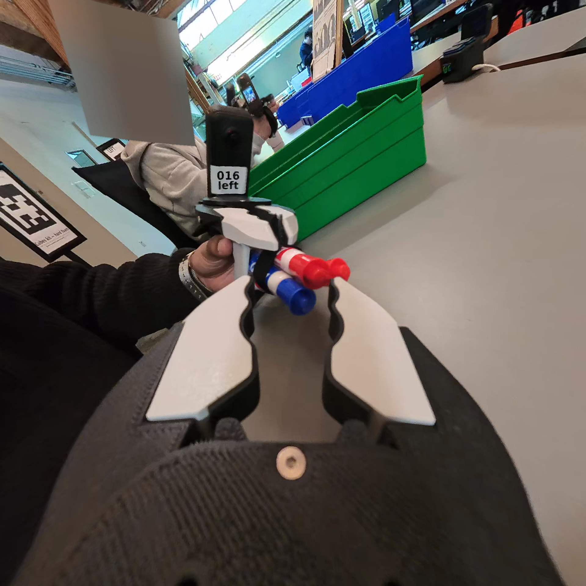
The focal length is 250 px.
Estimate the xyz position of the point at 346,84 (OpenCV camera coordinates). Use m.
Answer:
(0.139, -0.538, 0.634)

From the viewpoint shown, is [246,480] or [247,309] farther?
[247,309]

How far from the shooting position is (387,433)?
63 mm

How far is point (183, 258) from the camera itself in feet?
1.060

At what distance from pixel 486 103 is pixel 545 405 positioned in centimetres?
47.2

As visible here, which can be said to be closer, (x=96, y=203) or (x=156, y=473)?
(x=156, y=473)

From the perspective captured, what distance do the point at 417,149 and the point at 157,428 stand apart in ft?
1.356

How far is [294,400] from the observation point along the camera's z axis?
20.2 cm

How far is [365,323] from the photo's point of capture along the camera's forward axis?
0.095 m

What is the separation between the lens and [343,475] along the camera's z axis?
0.049 metres

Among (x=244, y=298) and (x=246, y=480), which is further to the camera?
(x=244, y=298)

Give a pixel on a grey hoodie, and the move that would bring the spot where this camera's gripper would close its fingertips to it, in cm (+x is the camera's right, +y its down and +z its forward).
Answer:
[171,177], offset (-43.9, -40.9, 74.2)

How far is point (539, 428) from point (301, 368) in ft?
0.494

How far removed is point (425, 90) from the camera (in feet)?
2.035

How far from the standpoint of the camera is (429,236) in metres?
0.250

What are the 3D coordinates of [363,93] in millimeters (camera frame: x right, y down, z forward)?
(122, -347, 428)

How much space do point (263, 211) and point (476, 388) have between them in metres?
0.202

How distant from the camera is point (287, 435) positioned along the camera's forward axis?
0.184 m

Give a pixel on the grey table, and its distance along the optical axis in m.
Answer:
(475,253), 0.206 m
